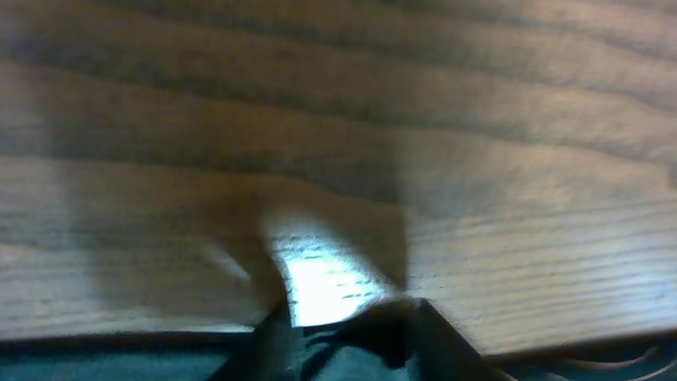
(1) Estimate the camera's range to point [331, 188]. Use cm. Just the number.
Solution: 8.8
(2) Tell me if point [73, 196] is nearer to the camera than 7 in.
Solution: Yes
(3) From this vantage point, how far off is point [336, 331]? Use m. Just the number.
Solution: 0.102
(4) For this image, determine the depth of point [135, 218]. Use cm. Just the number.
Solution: 8.1
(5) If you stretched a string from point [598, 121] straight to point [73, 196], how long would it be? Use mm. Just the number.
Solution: 125
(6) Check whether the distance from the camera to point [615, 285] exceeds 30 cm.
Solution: No
